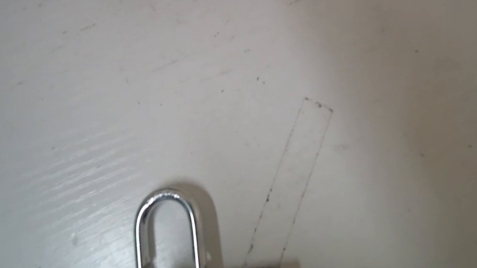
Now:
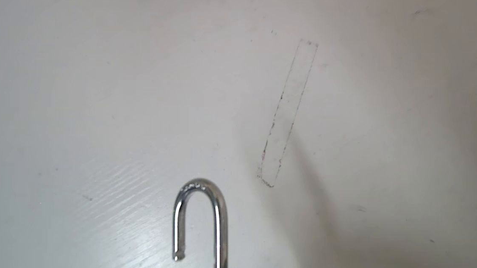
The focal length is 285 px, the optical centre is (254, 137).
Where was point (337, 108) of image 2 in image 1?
[358, 228]
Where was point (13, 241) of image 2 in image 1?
out of view
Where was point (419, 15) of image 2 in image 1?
out of view
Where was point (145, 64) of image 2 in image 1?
[38, 118]
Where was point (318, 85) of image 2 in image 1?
[328, 184]
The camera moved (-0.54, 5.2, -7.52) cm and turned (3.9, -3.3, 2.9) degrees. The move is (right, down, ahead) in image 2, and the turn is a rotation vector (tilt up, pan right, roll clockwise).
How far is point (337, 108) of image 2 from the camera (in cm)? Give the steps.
Match in image 1: (358, 228)
Lens distortion: small, but non-square pixels can throw off triangulation
Depth by eye ≈ 17.3 cm
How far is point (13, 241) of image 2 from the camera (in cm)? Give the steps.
Match in image 1: out of view, so can't triangulate
Depth by eye ≈ 17.8 cm
